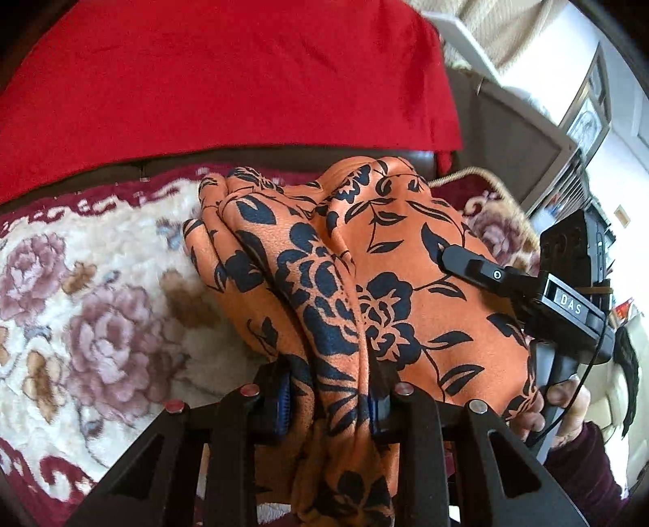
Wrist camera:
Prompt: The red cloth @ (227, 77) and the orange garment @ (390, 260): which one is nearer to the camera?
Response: the orange garment

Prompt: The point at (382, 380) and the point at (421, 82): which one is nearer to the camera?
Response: the point at (382, 380)

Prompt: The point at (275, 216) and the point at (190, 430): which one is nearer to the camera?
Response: the point at (190, 430)

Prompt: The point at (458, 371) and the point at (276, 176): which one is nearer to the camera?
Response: the point at (458, 371)

